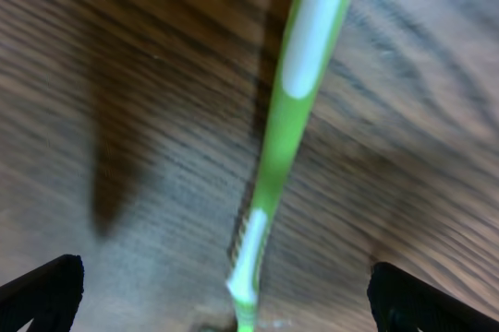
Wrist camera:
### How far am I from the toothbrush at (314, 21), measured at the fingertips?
0.075 metres

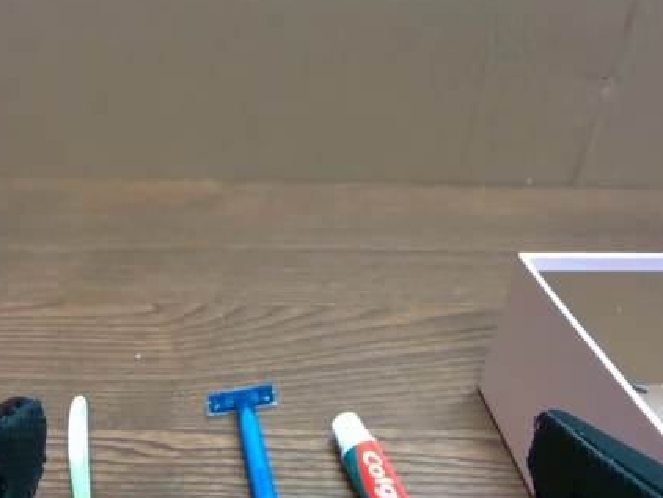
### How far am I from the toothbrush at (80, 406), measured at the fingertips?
0.247 metres

